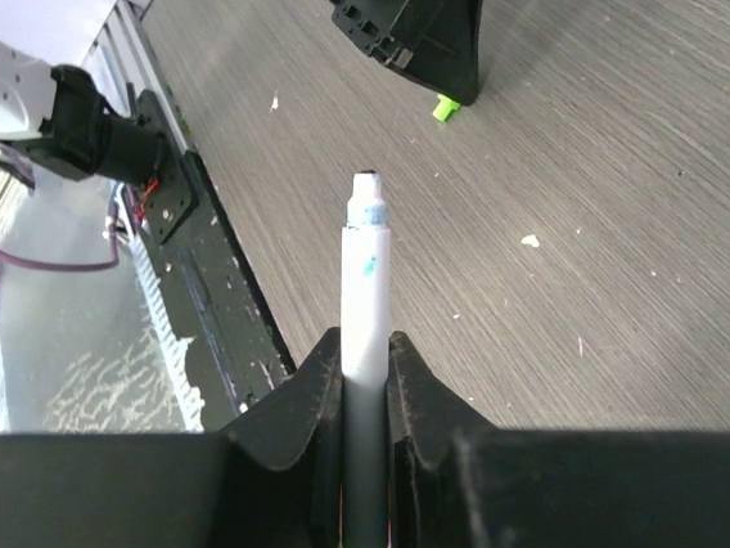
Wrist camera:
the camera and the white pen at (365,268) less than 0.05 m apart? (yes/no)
no
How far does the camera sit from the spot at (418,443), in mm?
That's 76 mm.
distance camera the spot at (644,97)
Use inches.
That's 11.3 in.
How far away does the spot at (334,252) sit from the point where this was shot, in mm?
It's roughly 412 mm from the lens.
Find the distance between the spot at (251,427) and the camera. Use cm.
Roughly 8.4 cm.
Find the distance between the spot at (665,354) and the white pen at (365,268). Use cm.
Best guess: 21.6 cm.
